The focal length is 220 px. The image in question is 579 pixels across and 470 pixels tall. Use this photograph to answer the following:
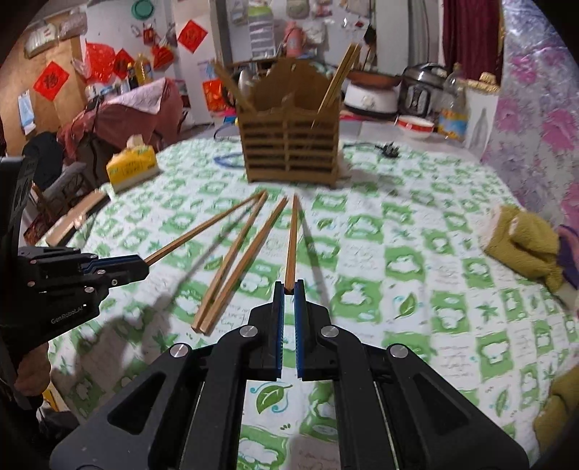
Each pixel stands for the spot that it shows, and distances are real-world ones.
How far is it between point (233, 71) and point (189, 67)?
552mm

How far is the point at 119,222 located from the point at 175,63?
303.0 centimetres

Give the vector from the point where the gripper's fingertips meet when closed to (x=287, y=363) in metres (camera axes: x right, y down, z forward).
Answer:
(-0.003, 0.056, 0.007)

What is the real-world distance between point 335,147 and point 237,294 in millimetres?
225

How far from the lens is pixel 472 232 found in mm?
225

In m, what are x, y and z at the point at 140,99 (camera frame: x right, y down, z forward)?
(-1.131, -1.005, 1.185)

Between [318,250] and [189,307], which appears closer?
[189,307]

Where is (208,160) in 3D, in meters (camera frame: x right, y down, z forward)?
(-0.176, -0.153, 0.443)

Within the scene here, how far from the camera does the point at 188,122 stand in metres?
2.37

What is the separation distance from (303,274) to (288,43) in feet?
7.14

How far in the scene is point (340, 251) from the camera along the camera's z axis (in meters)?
0.22

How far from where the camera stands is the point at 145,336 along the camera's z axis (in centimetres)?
14.6

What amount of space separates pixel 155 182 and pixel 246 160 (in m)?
0.21

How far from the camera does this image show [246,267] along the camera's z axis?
21.0 cm

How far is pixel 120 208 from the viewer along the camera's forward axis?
1.046 ft

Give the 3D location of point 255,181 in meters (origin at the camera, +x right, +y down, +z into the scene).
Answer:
(-0.056, -0.081, 0.352)

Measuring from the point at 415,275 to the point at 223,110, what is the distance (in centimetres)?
213.4

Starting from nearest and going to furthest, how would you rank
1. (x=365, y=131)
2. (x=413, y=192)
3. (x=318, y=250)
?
(x=318, y=250) → (x=413, y=192) → (x=365, y=131)

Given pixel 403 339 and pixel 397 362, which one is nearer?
pixel 397 362

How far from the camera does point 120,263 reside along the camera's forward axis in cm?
14.1

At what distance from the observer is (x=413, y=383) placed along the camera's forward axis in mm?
49

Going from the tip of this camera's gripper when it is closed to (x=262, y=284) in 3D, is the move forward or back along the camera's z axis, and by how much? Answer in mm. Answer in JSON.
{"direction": "forward", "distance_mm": 65}

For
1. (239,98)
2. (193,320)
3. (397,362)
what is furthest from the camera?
(239,98)

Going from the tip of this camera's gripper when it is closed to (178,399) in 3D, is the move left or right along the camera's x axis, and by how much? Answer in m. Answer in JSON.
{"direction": "left", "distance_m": 0.035}

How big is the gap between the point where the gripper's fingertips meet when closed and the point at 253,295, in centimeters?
6.7

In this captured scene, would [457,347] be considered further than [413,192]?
No

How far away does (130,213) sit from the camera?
299mm
